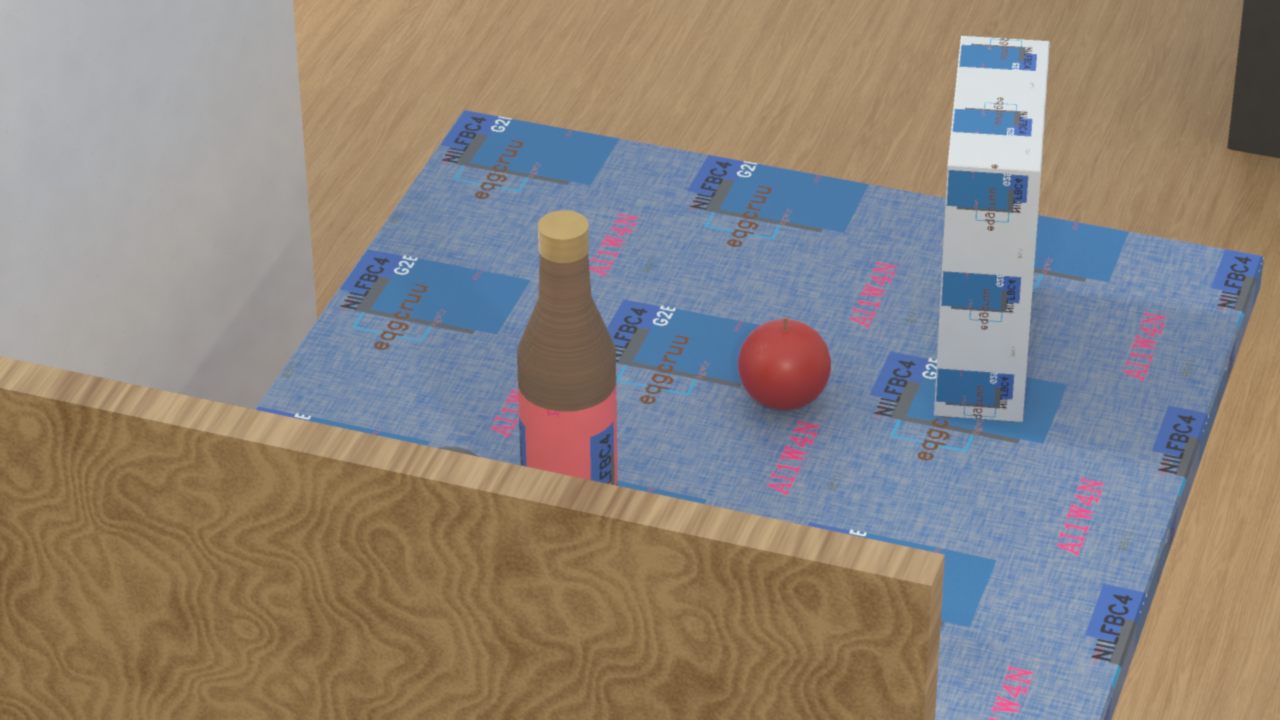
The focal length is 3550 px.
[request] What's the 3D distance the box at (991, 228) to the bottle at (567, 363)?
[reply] Approx. 0.30 meters.
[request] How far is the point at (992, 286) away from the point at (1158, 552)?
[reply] Approx. 0.20 meters.
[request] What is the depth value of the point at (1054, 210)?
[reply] Approx. 4.13 meters.
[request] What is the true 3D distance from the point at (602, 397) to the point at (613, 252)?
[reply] Approx. 0.34 meters.
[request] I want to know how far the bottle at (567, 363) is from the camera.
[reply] Approx. 2.12 meters.
